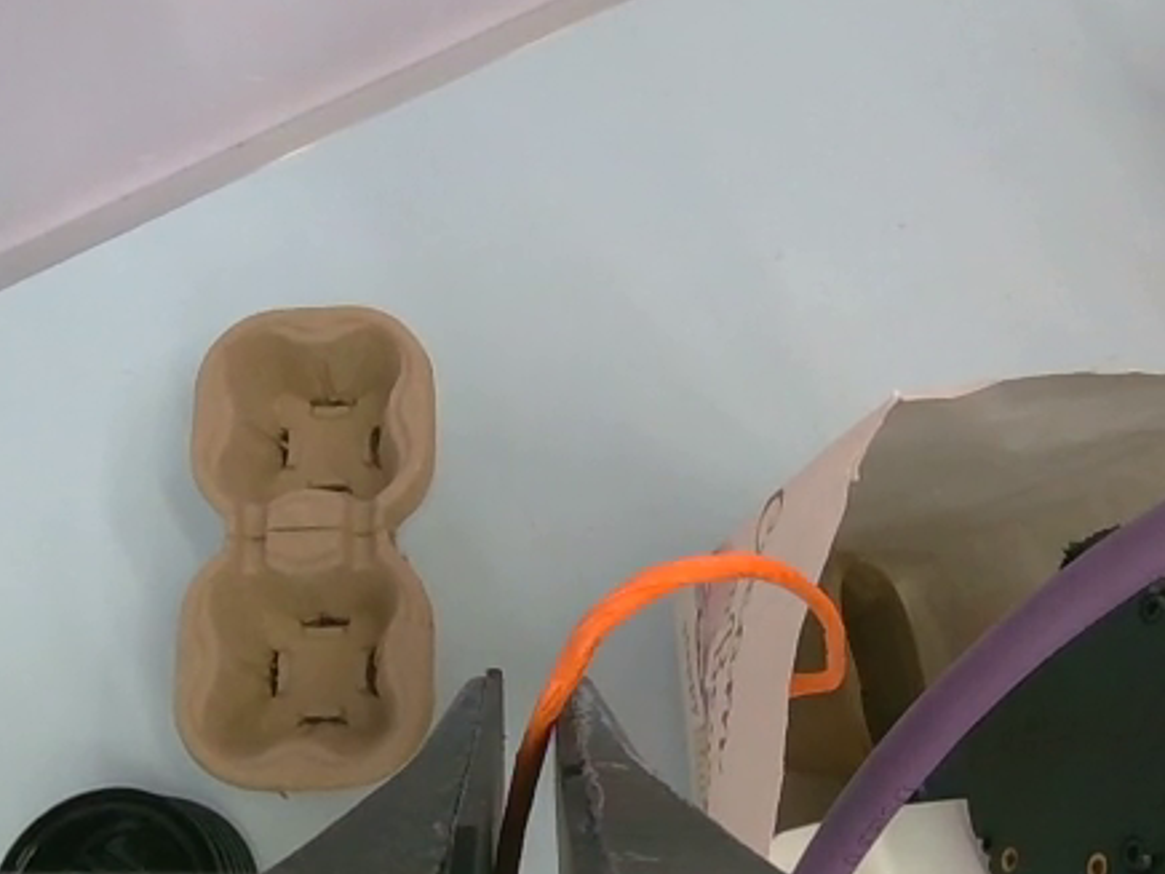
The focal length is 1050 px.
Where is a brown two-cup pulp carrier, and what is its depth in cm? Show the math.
Pixel: (305, 626)
Endpoints: (303, 790), (308, 311)
Apparent span = √((308 - 303)² + (790 - 311)²) = 479 px
Real span ≈ 21.2 cm
Distance = focal length · real span / apparent span = 1050 · 21.2 / 479 = 46.5 cm
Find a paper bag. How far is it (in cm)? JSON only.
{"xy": [941, 509], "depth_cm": 33.2}
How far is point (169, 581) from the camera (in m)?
0.509
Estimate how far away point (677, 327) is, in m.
0.530
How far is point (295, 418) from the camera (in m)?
0.503
